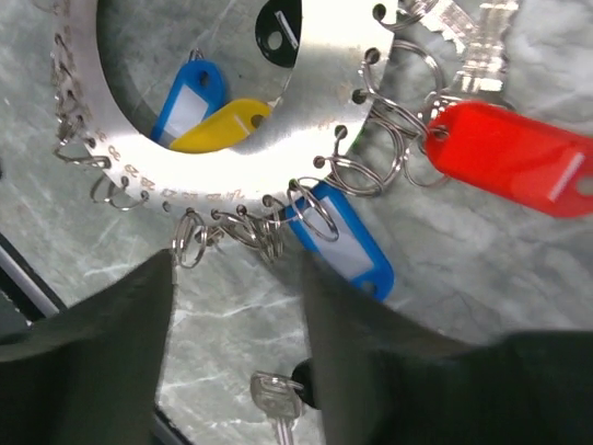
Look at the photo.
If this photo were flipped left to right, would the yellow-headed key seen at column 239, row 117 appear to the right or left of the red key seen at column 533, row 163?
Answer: Right.
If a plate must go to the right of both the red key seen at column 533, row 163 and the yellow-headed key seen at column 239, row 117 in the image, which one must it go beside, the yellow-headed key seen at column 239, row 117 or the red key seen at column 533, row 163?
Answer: The red key.
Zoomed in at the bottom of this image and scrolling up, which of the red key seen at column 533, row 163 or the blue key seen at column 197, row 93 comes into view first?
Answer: The red key.
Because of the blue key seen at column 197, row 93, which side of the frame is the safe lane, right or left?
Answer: Right.
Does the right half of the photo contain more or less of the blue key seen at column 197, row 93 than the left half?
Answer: Less.
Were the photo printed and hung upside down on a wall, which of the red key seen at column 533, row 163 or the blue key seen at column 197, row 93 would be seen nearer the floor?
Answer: The blue key.
